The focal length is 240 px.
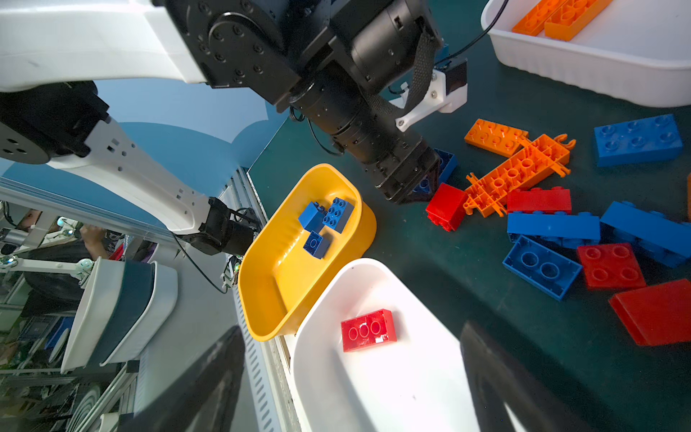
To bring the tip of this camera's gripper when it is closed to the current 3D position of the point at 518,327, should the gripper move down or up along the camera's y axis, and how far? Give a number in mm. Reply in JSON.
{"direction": "down", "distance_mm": 63}

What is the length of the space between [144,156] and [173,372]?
1.537ft

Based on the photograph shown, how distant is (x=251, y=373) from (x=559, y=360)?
0.410 metres

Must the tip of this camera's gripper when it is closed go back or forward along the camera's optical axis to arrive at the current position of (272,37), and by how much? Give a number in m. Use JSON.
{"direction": "forward", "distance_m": 0.061}

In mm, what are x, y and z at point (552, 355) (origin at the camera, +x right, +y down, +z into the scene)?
(175, 125, 206)

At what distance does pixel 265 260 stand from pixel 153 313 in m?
0.396

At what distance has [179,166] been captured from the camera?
688 millimetres

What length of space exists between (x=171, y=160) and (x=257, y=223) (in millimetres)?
341

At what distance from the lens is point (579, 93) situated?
10.79 inches

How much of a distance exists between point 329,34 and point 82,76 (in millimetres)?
216

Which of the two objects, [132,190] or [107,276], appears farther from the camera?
[107,276]

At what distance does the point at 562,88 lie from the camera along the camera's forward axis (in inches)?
11.33

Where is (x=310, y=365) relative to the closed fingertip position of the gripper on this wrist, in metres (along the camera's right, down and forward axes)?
(-0.043, 0.138, 0.195)

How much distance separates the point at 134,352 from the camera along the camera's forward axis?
63.0 centimetres

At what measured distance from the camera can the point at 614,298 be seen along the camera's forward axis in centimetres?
18.5

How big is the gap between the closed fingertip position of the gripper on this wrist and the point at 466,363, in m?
0.047

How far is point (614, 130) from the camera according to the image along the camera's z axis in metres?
0.226

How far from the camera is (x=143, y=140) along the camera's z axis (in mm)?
623

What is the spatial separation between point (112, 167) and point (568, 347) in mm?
511

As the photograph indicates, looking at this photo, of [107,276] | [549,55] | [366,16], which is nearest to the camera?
[366,16]

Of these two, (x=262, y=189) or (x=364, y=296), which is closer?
(x=364, y=296)

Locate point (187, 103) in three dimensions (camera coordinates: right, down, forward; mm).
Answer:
(-414, -230, 629)

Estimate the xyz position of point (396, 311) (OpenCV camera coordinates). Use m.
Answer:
(0.060, 0.129, 0.294)

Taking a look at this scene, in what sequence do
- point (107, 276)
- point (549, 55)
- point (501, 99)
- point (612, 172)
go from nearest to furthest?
point (612, 172) → point (549, 55) → point (501, 99) → point (107, 276)

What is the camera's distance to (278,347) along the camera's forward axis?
38.6 centimetres

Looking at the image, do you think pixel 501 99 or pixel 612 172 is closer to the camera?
pixel 612 172

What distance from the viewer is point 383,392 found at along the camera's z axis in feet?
0.885
